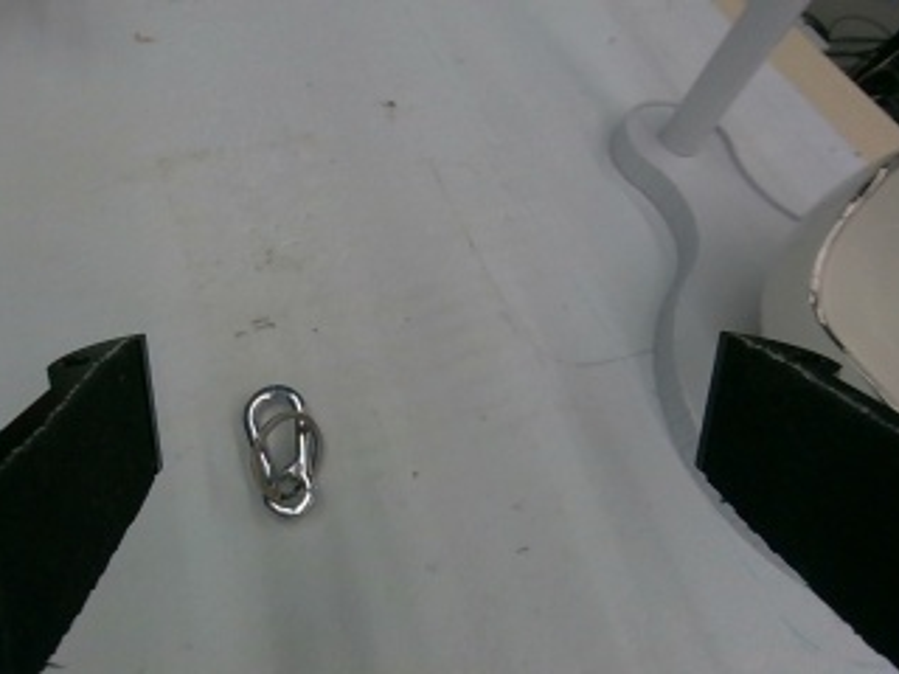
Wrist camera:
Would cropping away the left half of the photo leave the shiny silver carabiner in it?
no
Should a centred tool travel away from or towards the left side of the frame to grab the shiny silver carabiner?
towards
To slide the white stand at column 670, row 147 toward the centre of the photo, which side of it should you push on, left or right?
right
